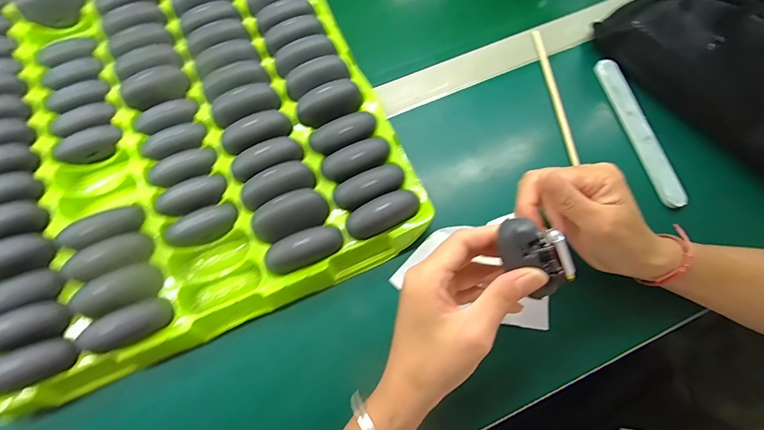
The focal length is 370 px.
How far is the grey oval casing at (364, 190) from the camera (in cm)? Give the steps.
Opposite edges: (335, 203), (402, 170)
Actual span ≈ 6.6 cm
Apparent span = √((402 − 335)² + (203 − 170)²) = 75 px
Distance from the camera = focal length × actual span / apparent span = 370 × 6.6 / 75 = 32.6 cm
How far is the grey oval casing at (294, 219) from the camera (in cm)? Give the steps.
Opposite edges: (252, 229), (325, 200)
Actual span ≈ 6.9 cm
Apparent span = √((325 − 252)² + (229 − 200)²) = 79 px
Distance from the camera = focal length × actual span / apparent span = 370 × 6.9 / 79 = 32.3 cm
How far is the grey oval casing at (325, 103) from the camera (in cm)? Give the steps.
Opposite edges: (297, 116), (359, 90)
Actual span ≈ 6.6 cm
Apparent span = √((359 − 297)² + (116 − 90)²) = 67 px
Distance from the camera = focal length × actual span / apparent span = 370 × 6.6 / 67 = 36.4 cm
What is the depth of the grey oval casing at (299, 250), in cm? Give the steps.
Opposite edges: (265, 263), (341, 234)
Actual span ≈ 6.9 cm
Apparent span = √((341 − 265)² + (263 − 234)²) = 81 px
Distance from the camera = focal length × actual span / apparent span = 370 × 6.9 / 81 = 31.5 cm
